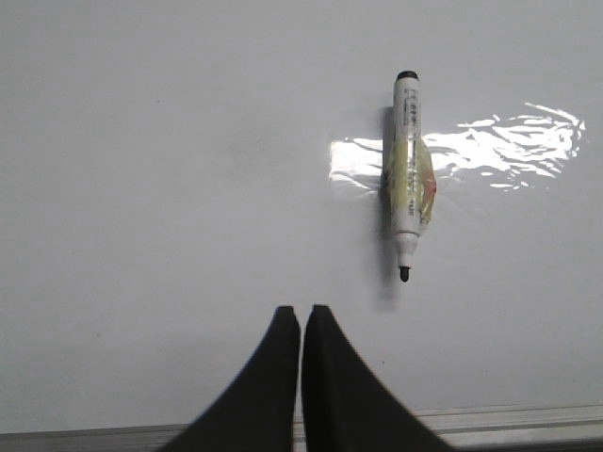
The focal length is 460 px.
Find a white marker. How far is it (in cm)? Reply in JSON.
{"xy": [411, 179], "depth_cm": 25.8}
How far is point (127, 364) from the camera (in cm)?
25.2
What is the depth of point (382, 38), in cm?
32.4
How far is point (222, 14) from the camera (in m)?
0.330
